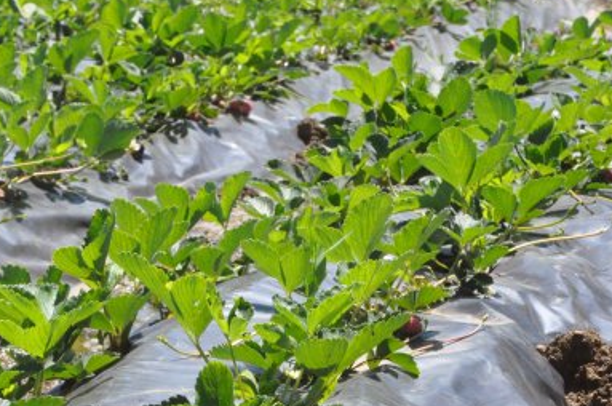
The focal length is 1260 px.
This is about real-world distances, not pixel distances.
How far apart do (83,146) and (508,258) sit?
2.14m

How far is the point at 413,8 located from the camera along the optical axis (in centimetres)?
848

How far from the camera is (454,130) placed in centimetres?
338

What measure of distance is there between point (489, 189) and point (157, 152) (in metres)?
2.70

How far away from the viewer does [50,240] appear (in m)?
5.11

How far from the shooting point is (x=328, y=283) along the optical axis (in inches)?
136

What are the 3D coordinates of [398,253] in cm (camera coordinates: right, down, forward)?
(22, 12, 305)

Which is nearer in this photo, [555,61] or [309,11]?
[555,61]

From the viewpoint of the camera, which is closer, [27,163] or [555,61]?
[27,163]

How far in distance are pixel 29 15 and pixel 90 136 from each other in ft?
10.3

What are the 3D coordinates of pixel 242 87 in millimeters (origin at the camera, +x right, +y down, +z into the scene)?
(-334, -605, 6633)

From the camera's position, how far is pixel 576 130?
4781mm

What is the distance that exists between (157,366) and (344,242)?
0.52 meters

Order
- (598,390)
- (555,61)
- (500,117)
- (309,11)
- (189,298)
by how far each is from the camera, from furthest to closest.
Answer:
(309,11) → (555,61) → (500,117) → (598,390) → (189,298)

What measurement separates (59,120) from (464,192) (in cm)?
207

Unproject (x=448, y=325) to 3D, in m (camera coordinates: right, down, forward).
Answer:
(0.37, 0.32, 3.30)

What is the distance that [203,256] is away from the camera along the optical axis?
3019 millimetres

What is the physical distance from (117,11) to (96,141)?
242 cm

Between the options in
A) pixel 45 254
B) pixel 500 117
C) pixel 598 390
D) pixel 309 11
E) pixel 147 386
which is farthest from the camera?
pixel 309 11

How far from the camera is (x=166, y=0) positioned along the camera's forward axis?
8.80 metres

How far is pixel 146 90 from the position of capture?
6123 millimetres

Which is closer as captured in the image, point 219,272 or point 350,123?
point 219,272

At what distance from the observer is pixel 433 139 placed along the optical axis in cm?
449
